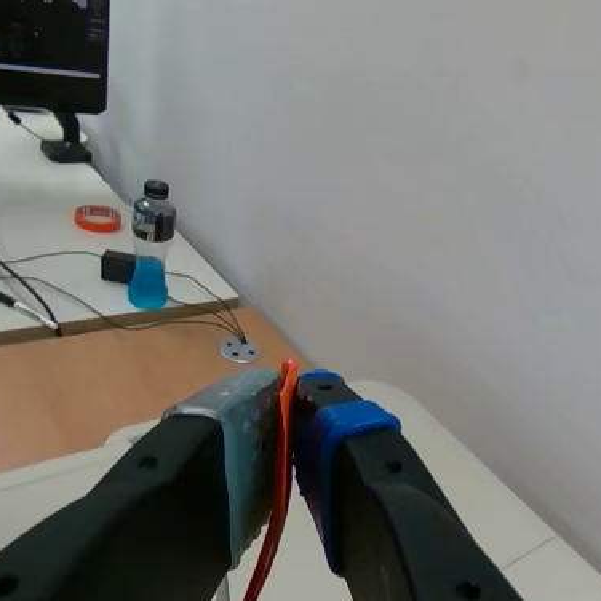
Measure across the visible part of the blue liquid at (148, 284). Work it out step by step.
Actual size: about 8.9 cm
Edge pixels: (148, 258), (148, 309)
Size in pixels = 309 - 258 = 51 px
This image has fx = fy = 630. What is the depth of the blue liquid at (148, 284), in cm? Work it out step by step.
Distance from the camera = focal length * actual size / size in pixels = 630 * 8.9 / 51 = 109.9 cm
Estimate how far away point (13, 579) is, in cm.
6.5
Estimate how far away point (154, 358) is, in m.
1.014
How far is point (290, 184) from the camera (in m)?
1.033
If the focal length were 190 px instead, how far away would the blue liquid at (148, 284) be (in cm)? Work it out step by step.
Distance from the camera = focal length * actual size / size in pixels = 190 * 8.9 / 51 = 33.2 cm
